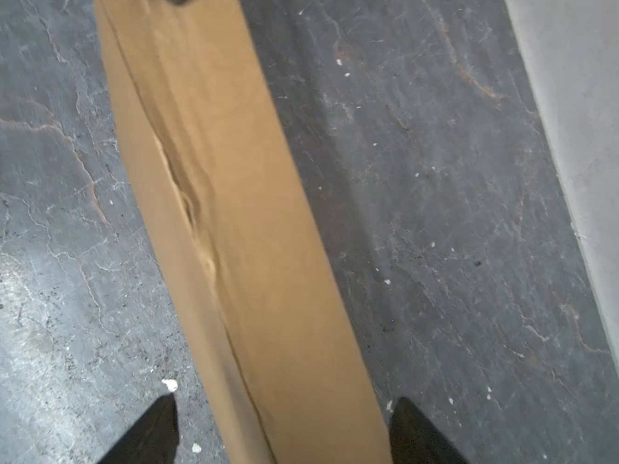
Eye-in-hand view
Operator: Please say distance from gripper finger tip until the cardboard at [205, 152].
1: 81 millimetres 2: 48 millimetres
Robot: 1
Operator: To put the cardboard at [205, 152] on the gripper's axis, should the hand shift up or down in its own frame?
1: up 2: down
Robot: 1
